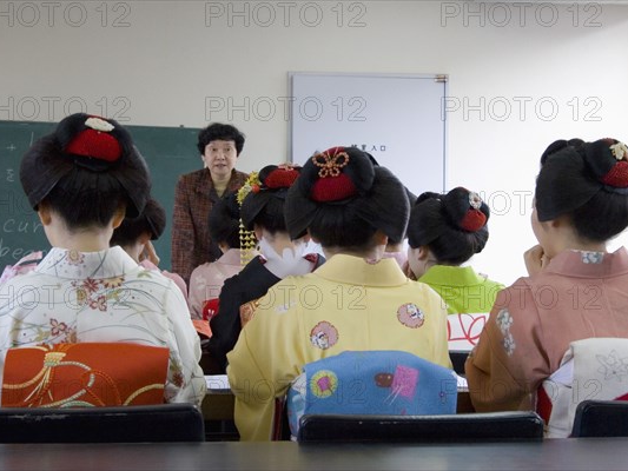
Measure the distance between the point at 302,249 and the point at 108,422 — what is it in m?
1.40

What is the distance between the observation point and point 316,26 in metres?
5.67

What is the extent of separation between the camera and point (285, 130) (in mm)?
5607

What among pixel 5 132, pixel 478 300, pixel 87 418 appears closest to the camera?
pixel 87 418

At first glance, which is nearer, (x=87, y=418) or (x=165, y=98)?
(x=87, y=418)

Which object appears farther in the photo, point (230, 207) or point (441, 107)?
point (441, 107)

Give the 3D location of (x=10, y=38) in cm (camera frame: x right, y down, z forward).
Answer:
(-191, -124, 539)

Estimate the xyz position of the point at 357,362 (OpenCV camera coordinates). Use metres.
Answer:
(0.08, 0.22, 1.48)

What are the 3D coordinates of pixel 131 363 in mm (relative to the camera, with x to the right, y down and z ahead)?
(-312, 219, 1461)

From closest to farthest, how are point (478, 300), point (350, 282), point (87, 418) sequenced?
1. point (87, 418)
2. point (350, 282)
3. point (478, 300)

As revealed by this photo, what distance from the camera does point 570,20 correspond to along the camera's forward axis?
19.4 ft

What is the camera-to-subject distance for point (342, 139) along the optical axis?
562 cm

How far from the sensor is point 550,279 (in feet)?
5.86

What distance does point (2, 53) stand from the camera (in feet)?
17.7

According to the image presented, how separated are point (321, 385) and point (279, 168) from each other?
131 centimetres

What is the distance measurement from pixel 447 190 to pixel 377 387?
4383 millimetres

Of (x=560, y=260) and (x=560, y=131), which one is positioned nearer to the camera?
(x=560, y=260)

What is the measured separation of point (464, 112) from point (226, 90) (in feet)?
5.31

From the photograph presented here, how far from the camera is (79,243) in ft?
5.37

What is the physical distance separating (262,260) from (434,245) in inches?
28.5

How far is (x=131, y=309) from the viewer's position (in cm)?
161

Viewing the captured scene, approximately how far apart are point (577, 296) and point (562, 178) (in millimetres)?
253

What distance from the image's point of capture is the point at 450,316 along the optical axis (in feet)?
8.56
